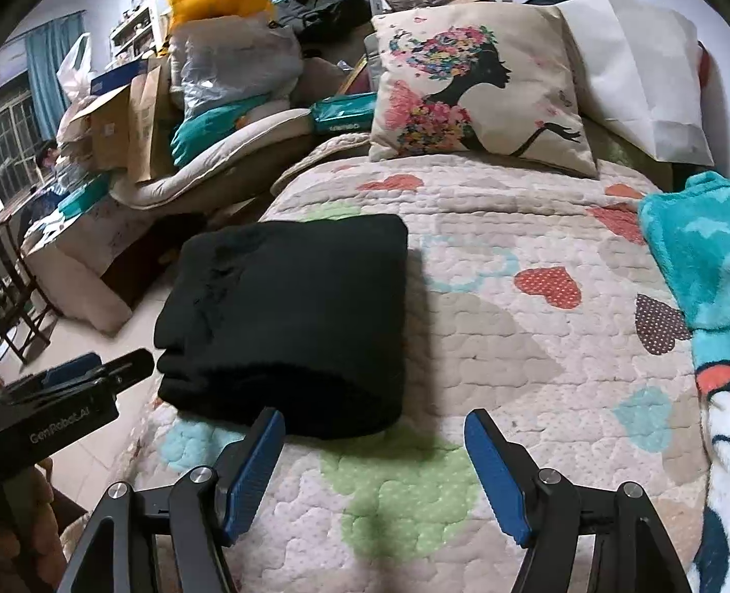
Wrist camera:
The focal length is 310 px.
Tell me which of the black pants at 292,320 and the quilt at 505,335 sits nearer to the lens.
The black pants.
Can you tell me whether the spot at 385,565 or the spot at 339,261 is closer to the camera?
The spot at 385,565.
hey which is further back, the spot at 168,302 or the spot at 308,571
The spot at 168,302.
What's the depth to the spot at 283,315?
Around 0.164 m.
From the camera, how far is the spot at 603,316?
Around 0.206 m.
So how far is the spot at 308,571 from the black pants at 292,320?
Around 0.135 m.
What's the distance from my viewpoint to the spot at 252,147?
Around 0.542 m.
I'd like to know the distance between the quilt at 505,335 and the spot at 283,315.
Around 0.157 m.
